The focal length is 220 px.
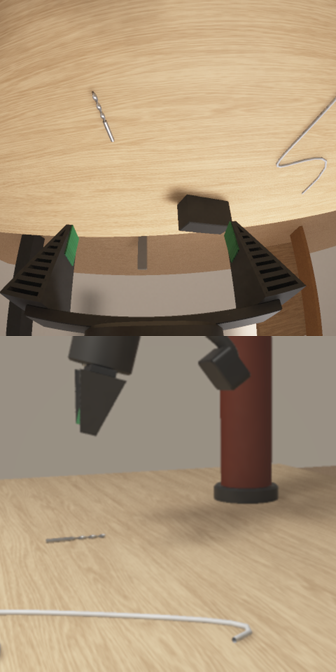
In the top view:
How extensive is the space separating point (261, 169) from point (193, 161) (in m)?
0.100

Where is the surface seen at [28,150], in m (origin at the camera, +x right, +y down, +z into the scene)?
(-0.170, -0.022, 0.231)

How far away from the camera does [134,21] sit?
0.132m

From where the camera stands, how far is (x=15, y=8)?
0.345 feet

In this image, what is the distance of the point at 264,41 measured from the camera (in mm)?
145

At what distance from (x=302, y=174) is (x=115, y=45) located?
307 millimetres

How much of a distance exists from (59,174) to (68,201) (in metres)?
0.076

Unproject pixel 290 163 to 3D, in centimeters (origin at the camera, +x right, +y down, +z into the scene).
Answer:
(16.9, -0.6, 27.3)

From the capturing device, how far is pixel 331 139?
0.237m

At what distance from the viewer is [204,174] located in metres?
0.286

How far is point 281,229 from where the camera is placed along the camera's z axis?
7.663ft

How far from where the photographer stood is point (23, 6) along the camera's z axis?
10.6 centimetres

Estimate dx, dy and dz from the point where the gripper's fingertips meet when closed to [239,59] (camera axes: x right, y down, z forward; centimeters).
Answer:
(6.9, -12.6, 3.5)

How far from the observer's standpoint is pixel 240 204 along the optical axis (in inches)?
14.25

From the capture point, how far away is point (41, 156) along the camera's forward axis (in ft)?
0.793

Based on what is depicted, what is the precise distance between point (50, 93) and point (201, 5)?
147mm

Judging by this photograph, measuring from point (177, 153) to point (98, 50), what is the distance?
0.142 m

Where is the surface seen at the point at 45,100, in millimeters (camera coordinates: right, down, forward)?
(-115, -64, 179)

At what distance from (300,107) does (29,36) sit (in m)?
0.261
